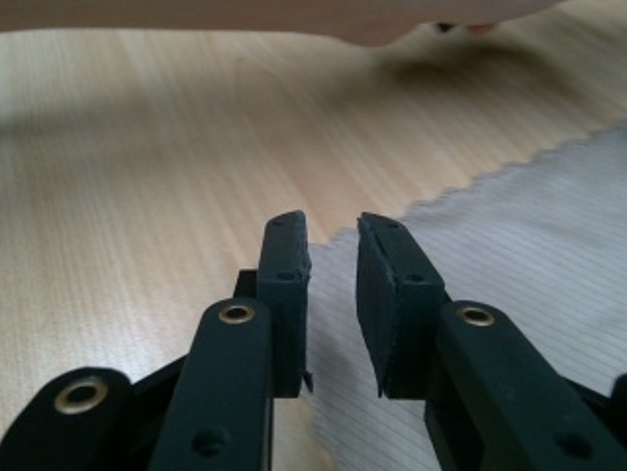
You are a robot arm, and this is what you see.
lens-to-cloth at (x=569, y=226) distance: 6 in
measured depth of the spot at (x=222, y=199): 6 in
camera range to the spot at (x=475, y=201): 6 in
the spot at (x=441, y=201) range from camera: 6 in
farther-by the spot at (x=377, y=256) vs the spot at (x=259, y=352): 1 in
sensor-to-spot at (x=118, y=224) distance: 6 in
